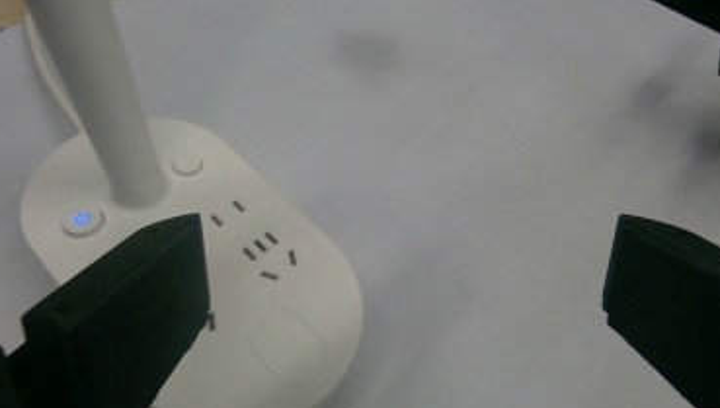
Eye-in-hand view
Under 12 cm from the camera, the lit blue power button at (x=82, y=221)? no
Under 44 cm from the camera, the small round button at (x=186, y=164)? yes
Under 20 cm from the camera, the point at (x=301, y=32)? no
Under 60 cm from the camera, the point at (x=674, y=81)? yes
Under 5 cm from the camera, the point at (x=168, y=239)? no
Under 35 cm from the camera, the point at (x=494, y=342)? yes
